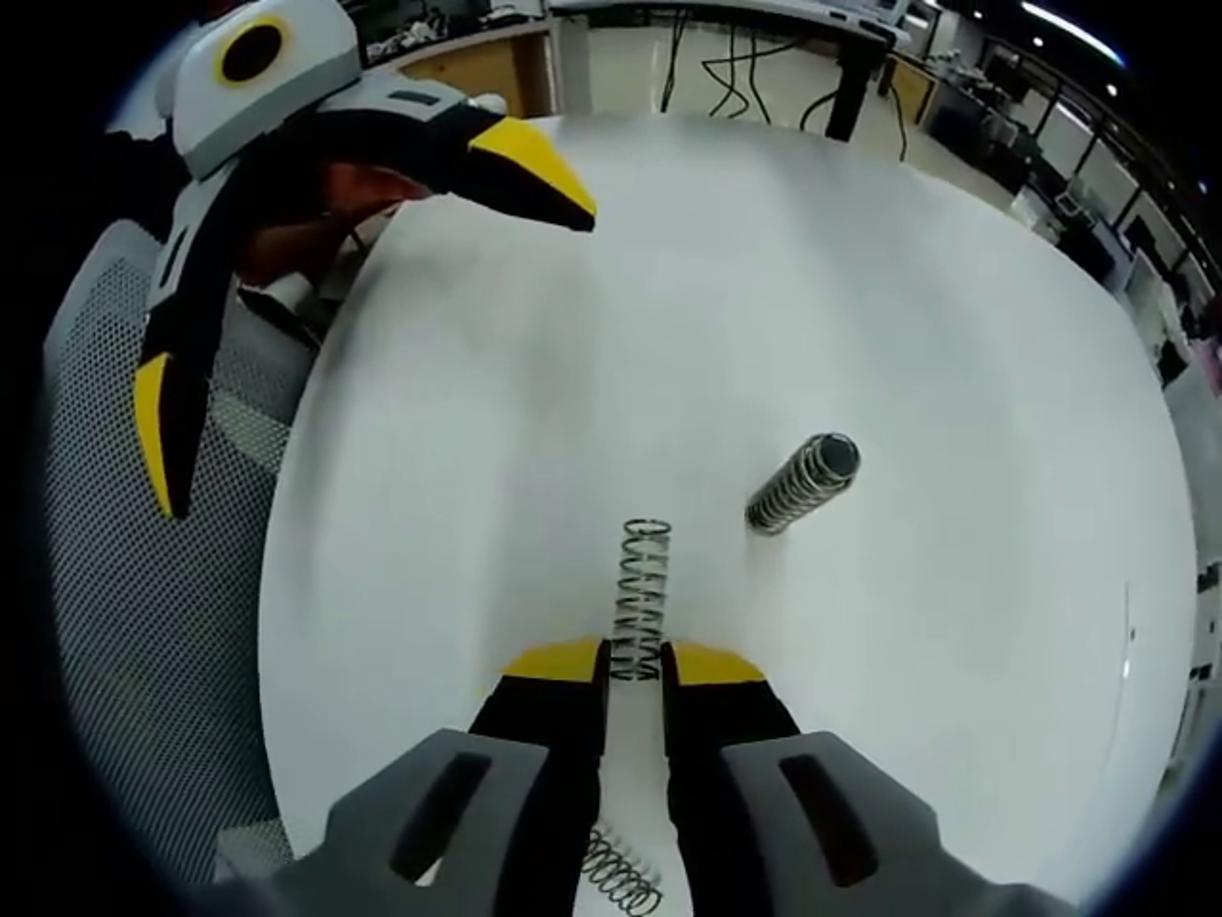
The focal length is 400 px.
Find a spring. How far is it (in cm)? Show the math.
Position in the image: (646, 535)
Opposite edges: (618, 598), (664, 602)
Span in the image = √((664 − 618)² + (602 − 598)²) = 46 px
Physical span ≈ 1.5 cm
Depth = focal length × physical span / span in the image = 400 × 1.5 / 46 = 13.0 cm
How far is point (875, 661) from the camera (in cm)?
11.6
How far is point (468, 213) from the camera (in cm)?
20.9
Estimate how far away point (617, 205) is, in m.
0.20
